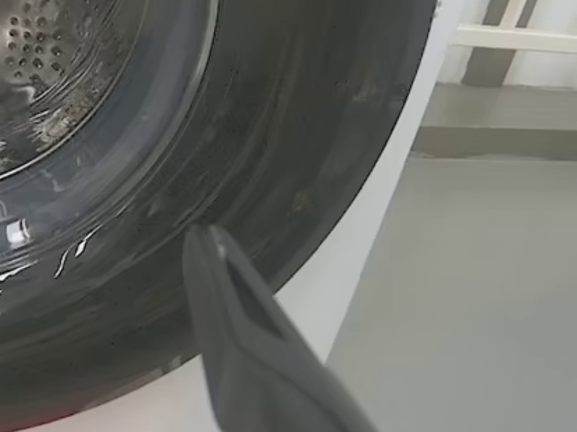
### In this picture, how far from the camera is pixel (561, 11)?
Depth: 165.2 cm.

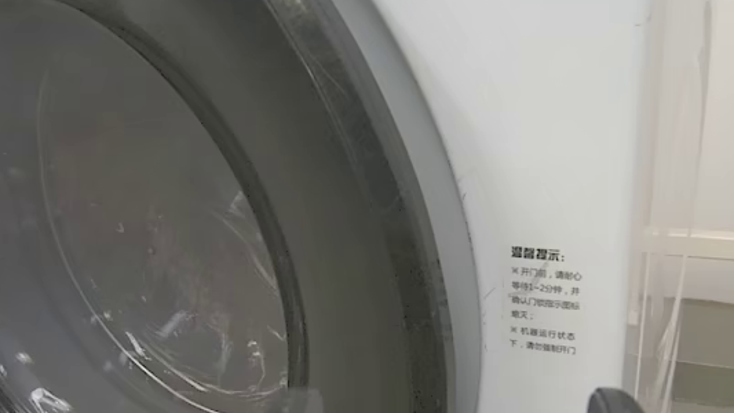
### In this picture, how far from the camera is pixel (50, 136)?
Depth: 44.7 cm.

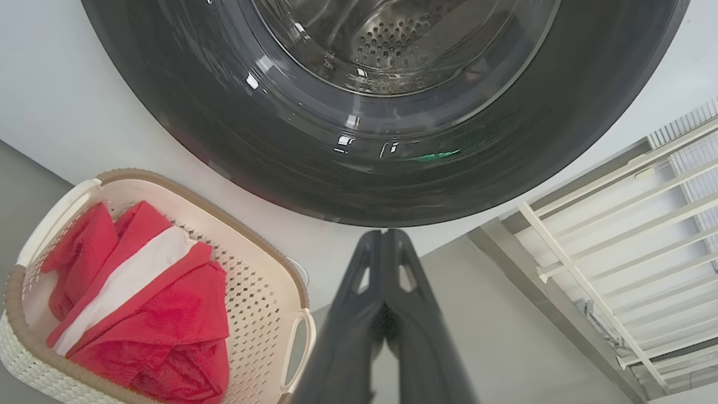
### In this picture, how far from the camera is pixel (629, 270)?
Depth: 169.1 cm.

